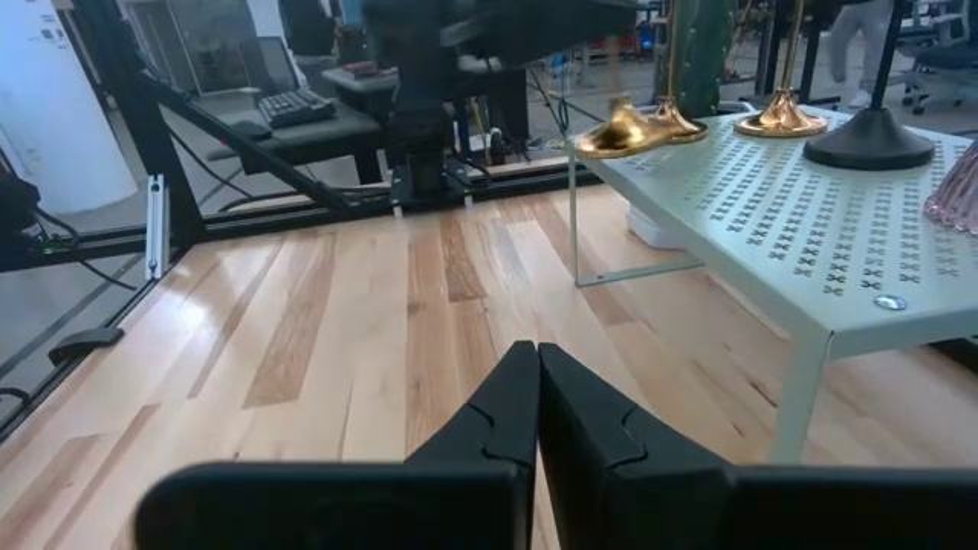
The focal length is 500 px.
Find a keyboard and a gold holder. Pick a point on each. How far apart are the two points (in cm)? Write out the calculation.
Keyboard: at (297, 107), depth ~ 119.0 cm
Gold holder: at (783, 121), depth ~ 38.2 cm
Gap across the image ~ 74.4 cm
Depth gap = 119.0 - 38.2 = 80.8 cm
Distance = sqrt(gap across the image**2 + depth gap**2) = sqrt(74.4**2 + 80.8**2) = 109.8 cm
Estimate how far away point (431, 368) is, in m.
0.415
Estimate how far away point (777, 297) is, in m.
0.187
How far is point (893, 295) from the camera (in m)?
0.178
